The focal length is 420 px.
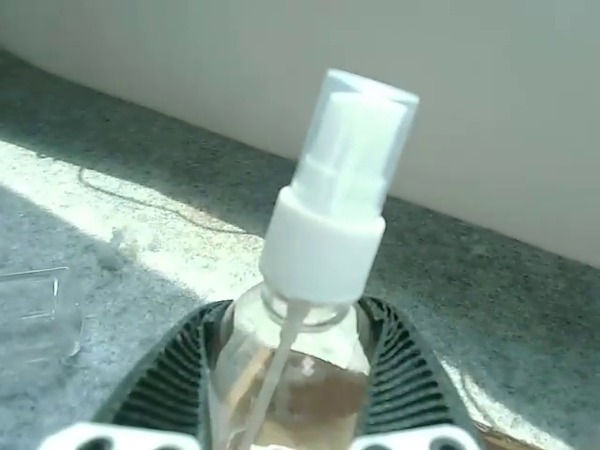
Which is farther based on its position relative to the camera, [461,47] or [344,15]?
[344,15]

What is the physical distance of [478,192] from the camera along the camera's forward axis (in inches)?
12.17

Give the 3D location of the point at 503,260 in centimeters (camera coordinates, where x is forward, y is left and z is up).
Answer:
(29.1, -13.2, -2.4)

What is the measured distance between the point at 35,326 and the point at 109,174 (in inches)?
5.65

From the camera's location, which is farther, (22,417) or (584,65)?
(584,65)

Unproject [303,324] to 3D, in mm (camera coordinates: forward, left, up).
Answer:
(90, 2, -21)

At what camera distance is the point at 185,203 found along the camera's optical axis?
1.002 ft

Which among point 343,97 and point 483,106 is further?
point 483,106

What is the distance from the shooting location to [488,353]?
0.747ft

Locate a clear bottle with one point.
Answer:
(300, 367)

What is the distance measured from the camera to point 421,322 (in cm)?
24.0

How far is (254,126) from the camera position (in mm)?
375

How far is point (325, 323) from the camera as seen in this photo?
90 mm

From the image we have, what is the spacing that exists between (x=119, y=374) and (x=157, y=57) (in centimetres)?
29.9

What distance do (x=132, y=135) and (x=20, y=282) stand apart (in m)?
0.18

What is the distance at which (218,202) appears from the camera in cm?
31.1

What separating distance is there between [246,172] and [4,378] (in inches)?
8.34

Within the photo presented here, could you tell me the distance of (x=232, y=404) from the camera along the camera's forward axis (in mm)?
93
